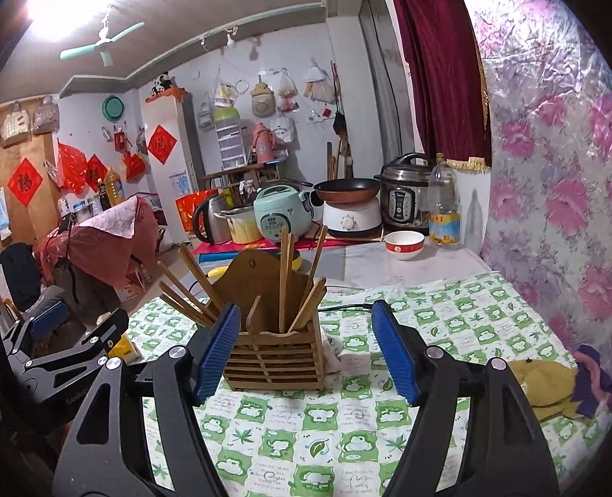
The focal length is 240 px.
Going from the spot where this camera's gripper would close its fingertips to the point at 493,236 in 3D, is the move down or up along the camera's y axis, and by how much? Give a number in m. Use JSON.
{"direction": "up", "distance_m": 0.060}

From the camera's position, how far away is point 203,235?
1.05 m

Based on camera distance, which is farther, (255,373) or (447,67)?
(447,67)

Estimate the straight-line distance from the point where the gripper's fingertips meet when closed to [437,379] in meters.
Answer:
0.08

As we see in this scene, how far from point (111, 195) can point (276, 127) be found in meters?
1.63

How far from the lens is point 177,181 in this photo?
2.17 metres

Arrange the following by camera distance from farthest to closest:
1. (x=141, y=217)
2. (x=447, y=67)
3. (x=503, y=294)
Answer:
(x=141, y=217) > (x=447, y=67) > (x=503, y=294)

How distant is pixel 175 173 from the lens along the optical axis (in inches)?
83.87

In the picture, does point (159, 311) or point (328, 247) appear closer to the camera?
point (159, 311)

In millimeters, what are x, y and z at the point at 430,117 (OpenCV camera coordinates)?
(519, -531, 774)

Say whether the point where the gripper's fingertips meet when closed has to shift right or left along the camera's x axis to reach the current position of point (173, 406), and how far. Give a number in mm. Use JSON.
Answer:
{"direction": "left", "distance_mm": 44}

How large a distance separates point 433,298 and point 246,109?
2.43 metres

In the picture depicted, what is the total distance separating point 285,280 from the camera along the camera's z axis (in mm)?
275

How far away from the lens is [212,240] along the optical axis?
105.2 centimetres

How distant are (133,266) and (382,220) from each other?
1912mm

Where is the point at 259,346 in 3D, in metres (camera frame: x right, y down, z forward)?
(-0.056, 0.123, 0.260)

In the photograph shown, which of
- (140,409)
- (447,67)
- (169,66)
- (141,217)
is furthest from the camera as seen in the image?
(169,66)

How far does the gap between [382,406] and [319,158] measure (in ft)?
7.61

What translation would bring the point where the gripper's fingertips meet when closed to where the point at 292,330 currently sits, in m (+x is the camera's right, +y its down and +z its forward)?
(-0.016, 0.059, 0.122)

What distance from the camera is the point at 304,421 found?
234mm

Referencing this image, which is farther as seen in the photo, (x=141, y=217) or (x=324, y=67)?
(x=324, y=67)

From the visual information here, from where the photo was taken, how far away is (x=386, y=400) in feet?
0.79

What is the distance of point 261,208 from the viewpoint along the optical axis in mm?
859

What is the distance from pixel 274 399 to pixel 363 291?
1.026ft

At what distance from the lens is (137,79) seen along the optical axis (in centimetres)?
174.3

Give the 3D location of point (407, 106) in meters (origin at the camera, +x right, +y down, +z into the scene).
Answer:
(0.985, -1.349, 1.846)

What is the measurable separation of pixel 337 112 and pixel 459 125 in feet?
5.53
